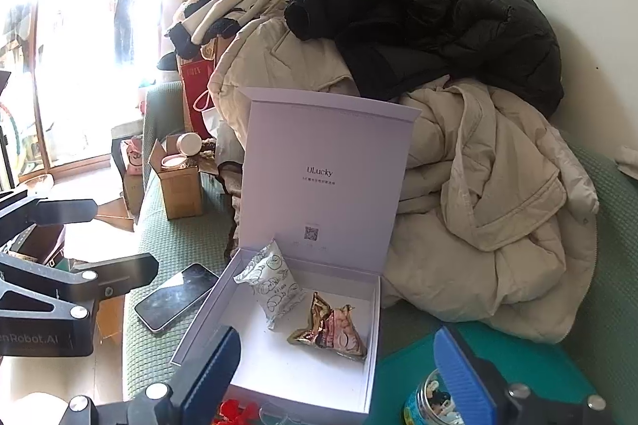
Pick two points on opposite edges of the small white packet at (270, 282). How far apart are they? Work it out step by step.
True size ≈ 9.2 cm
Edges: (252, 258), (290, 309)
Size in the image = sqrt((290 - 252)^2 + (309 - 258)^2) = 64 px
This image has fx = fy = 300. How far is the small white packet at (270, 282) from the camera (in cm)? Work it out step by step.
Depth = focal length * true size / size in the image = 300 * 9.2 / 64 = 43.1 cm
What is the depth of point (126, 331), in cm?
36.6
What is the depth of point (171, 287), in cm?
42.3
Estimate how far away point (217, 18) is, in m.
0.463
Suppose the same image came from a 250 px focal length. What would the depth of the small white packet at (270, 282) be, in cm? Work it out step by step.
Depth = focal length * true size / size in the image = 250 * 9.2 / 64 = 35.9 cm
